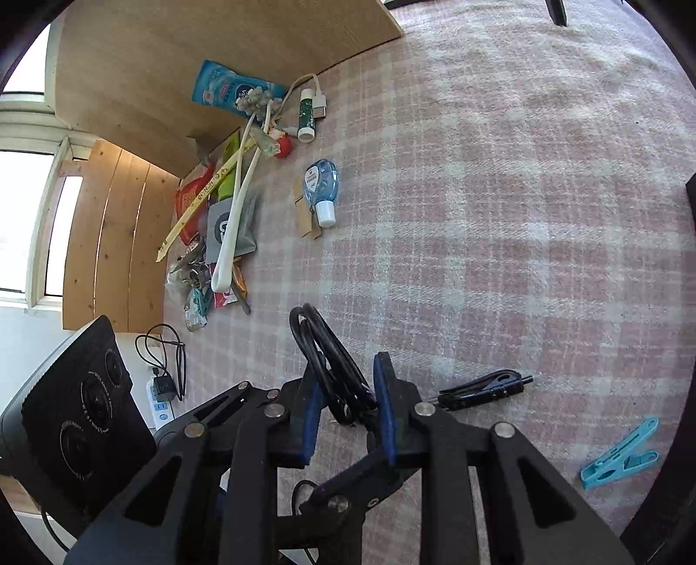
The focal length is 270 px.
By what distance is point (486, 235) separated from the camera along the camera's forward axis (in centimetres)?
13.1

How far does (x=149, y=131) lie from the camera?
30.7 cm

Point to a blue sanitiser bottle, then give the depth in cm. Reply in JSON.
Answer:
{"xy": [320, 186], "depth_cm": 19.1}

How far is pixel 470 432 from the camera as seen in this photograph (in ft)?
0.229

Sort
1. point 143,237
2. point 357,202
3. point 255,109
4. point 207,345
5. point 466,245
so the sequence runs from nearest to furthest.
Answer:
point 466,245 < point 357,202 < point 255,109 < point 207,345 < point 143,237

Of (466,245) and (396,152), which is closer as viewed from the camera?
(466,245)

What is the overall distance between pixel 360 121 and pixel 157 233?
51.1 centimetres

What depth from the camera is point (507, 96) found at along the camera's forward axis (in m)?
0.118

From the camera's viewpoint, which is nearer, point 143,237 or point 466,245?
point 466,245

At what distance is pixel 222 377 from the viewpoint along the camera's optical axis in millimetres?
295

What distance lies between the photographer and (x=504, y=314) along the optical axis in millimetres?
123

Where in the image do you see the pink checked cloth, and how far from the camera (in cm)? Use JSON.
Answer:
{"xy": [500, 217], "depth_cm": 12.7}

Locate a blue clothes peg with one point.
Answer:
(620,456)

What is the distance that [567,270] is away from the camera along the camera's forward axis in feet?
0.338

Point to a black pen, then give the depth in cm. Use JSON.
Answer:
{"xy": [483, 386], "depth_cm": 11.6}

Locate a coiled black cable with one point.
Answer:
(324, 360)

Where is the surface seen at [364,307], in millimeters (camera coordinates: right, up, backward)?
(10, -12, -176)

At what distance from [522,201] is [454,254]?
0.168 feet

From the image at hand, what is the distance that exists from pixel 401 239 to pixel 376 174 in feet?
0.176

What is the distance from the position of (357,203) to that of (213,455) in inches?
6.82

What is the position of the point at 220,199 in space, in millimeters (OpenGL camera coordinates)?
(-152, 105, -275)

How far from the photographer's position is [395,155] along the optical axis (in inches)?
6.66
